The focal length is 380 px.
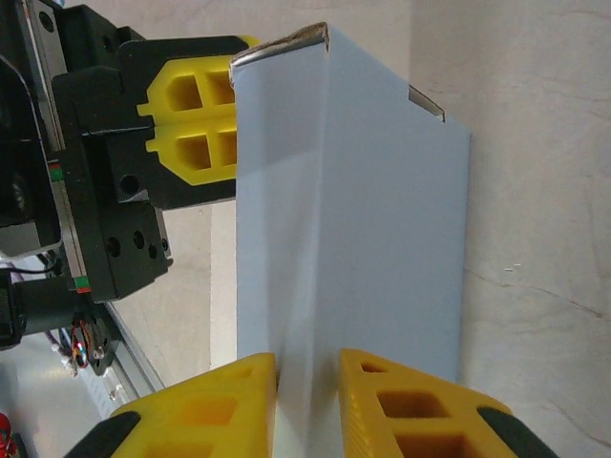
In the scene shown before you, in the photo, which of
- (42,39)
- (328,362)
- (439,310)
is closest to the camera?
(328,362)

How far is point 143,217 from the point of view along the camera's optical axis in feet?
0.45

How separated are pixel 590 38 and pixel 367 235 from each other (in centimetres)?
13.7

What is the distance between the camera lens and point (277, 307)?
0.10m

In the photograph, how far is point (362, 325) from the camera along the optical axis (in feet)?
0.36

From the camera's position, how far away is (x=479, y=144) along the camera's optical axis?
7.16 inches

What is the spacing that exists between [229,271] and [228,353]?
66 millimetres

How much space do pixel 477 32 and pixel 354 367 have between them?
0.18 metres

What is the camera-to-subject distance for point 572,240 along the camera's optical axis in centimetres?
16.0

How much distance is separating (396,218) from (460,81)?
10.5 centimetres

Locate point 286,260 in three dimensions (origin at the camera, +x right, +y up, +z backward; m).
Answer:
(-0.004, -0.007, -0.094)

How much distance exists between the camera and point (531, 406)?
0.17 m

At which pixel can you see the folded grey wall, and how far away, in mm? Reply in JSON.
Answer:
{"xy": [353, 218], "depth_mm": 103}

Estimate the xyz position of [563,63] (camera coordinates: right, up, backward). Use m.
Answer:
(0.113, 0.072, -0.160)

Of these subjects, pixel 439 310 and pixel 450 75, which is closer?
pixel 439 310

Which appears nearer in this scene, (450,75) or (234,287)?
(450,75)

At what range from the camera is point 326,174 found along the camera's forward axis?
0.301 feet

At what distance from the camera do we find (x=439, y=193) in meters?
0.16
